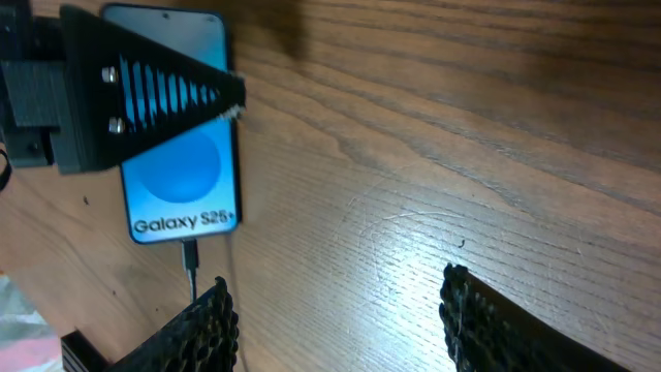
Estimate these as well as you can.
### Determine if the end effector, advanced 29 cm along its pointing direction, would still be short of the phone at 180,179.
1: Yes
2: No
2: No

### Which way is the phone at 180,179 from the gripper, left or right?
1: left
2: right
1: left

